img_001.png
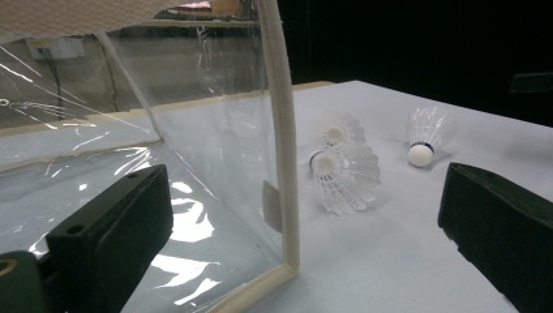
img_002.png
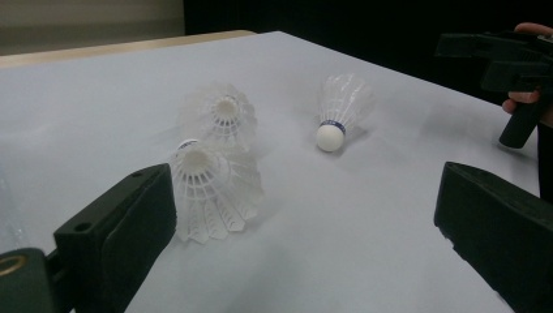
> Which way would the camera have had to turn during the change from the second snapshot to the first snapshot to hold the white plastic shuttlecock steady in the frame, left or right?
right
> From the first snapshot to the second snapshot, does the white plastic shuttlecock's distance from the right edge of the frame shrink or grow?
grow
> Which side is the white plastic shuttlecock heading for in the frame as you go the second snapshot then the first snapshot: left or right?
right
